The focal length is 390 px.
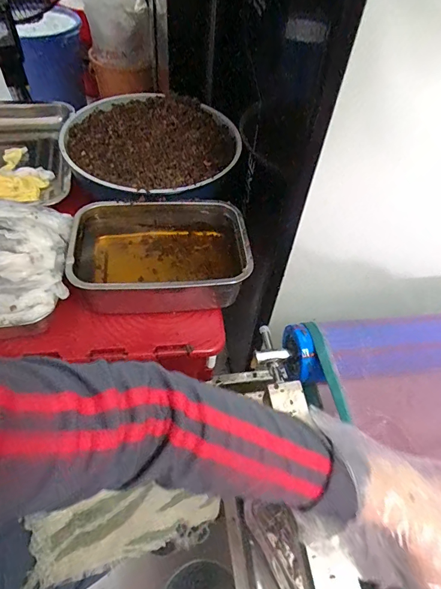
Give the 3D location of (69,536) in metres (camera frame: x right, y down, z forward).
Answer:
(-0.142, 0.227, 0.370)

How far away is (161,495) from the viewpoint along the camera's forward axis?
0.39m

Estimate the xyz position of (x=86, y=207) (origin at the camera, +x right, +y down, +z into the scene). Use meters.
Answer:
(-0.170, -0.111, 0.502)

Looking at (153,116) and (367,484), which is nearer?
(367,484)

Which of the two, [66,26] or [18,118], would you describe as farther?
[66,26]

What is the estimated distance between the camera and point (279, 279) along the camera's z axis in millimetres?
544

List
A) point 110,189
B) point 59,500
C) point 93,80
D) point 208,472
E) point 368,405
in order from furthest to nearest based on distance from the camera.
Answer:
point 93,80 → point 368,405 → point 110,189 → point 208,472 → point 59,500

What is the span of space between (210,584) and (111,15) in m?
1.61

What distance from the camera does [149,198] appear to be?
52.0cm

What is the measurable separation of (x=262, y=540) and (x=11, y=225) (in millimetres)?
503

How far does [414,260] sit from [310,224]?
0.20m

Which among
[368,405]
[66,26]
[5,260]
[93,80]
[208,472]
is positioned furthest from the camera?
[93,80]

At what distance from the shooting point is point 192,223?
54.1cm

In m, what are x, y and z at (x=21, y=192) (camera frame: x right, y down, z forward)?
(-0.297, -0.152, 0.588)

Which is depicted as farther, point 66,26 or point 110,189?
point 66,26

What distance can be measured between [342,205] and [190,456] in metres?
0.34

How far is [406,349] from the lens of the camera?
47.8 cm

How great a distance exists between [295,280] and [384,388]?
287 mm

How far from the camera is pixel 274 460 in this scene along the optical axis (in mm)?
265

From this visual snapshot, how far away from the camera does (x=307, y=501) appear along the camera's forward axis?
0.916ft

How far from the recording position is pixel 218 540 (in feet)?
2.39

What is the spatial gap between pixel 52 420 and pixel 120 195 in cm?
37.6

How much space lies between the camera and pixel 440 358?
1.597 feet
